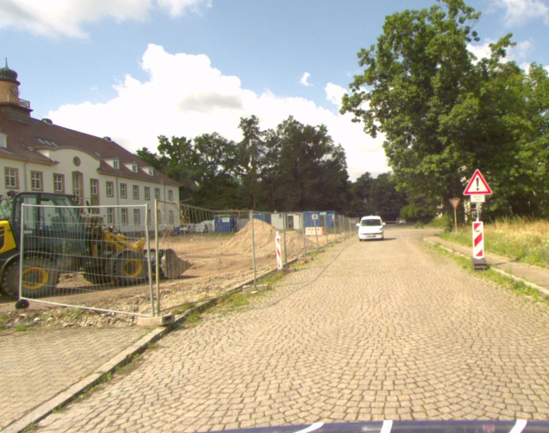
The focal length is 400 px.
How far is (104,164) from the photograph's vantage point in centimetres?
6595

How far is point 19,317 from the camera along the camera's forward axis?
899cm

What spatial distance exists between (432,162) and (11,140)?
4739 cm

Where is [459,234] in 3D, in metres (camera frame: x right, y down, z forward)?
(11.74, 1.14, 22.81)

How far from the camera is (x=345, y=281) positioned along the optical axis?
1096cm

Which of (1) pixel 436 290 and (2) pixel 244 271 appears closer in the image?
(1) pixel 436 290

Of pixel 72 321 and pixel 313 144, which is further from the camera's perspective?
pixel 313 144

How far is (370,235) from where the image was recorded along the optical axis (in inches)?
1058

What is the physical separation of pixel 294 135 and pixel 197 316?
72312 mm

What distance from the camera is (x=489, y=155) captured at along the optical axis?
27.5 m

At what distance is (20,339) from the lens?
733 centimetres

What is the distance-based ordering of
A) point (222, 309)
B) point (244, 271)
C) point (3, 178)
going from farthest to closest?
point (3, 178), point (244, 271), point (222, 309)

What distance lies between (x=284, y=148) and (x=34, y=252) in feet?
229

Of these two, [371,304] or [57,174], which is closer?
[371,304]

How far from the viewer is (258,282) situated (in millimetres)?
10974

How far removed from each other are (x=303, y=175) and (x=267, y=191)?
7822mm

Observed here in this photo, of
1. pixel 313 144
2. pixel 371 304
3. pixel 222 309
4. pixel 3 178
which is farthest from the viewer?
pixel 313 144

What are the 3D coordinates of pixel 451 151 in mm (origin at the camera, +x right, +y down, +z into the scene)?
(13001, -4856, 26669)

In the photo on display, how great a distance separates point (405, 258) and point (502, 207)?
13262 millimetres

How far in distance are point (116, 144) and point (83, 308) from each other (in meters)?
73.5

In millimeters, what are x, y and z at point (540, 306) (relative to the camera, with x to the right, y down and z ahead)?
(5082, 1737, 6461)

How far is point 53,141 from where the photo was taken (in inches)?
2423

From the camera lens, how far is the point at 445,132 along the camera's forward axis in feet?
81.2
